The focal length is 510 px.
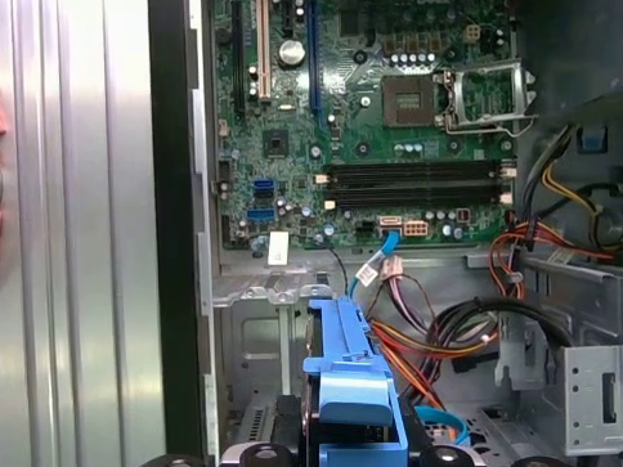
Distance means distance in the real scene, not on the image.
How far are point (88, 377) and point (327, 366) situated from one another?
37.0 centimetres

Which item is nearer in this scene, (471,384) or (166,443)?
(166,443)

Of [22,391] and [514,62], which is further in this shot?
[22,391]

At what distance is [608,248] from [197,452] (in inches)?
13.84

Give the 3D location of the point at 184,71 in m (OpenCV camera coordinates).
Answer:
(-0.066, -0.084, 0.263)

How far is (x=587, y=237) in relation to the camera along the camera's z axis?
1.394 ft

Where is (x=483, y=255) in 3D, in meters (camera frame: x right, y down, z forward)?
(0.144, 0.018, 0.425)

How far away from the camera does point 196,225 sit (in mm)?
269

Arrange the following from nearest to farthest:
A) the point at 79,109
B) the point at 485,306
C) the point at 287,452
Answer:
the point at 287,452, the point at 485,306, the point at 79,109

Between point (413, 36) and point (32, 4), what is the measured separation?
326 millimetres

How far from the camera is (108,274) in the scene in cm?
44.1

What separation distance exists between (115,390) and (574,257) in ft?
1.298

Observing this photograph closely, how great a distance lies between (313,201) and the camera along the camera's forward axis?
1.370ft

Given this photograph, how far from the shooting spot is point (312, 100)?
0.410m

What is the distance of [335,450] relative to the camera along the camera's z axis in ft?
0.389

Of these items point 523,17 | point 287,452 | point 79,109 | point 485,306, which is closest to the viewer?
point 287,452

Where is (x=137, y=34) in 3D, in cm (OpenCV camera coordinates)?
(-15.0, -17.1, 43.2)

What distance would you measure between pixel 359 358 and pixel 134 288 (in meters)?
0.334

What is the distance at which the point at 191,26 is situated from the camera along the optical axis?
10.46 inches

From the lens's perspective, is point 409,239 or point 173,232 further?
point 409,239

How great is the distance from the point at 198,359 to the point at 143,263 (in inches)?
7.75

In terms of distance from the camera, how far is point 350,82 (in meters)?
0.414

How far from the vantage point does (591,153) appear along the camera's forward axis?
0.425 metres
